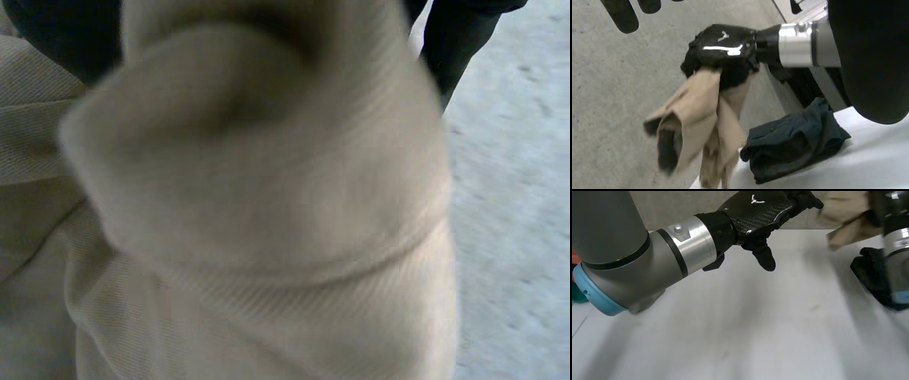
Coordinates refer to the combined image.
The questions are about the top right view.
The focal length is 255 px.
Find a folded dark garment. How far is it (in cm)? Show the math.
Pixel: (792, 147)
Endpoints: (749, 163), (836, 121)
Apparent span = √((836 − 749)² + (163 − 121)²) = 97 px
Real span ≈ 21.9 cm
Distance = focal length × real span / apparent span = 255 × 21.9 / 97 = 57.6 cm
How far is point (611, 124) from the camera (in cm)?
71.4
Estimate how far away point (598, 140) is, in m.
0.666
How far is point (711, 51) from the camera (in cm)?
36.3
